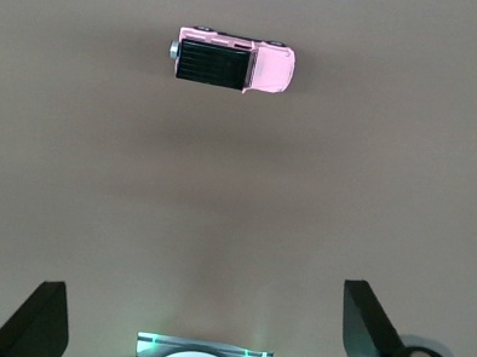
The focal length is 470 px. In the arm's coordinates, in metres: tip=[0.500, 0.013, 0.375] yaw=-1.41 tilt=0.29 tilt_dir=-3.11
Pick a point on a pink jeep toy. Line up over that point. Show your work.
Pink jeep toy: pixel (212, 57)
Spot straight below the gripper: (237, 51)
Error right in the picture ≈ -0.025 m
Error up in the picture ≈ -0.005 m
Picture right, in the arm's axes = (cos(yaw), sin(yaw)) = (cos(-1.41), sin(-1.41)) = (0.160, -0.987)
Picture up, in the arm's axes = (-sin(yaw), cos(yaw)) = (0.987, 0.160)
Move = error right × picture right + error up × picture up = -0.025 × (0.160, -0.987) + (-0.005) × (0.987, 0.160) = (-0.009, 0.024) m
Target = tip + move = (0.500, 0.013) + (-0.009, 0.024) = (0.491, 0.037) m
Distance to move = √((-0.009)² + 0.024²) = 0.026 m
Already lined up (within 0.02 m)? 0.026 ≥ 0.02, so no
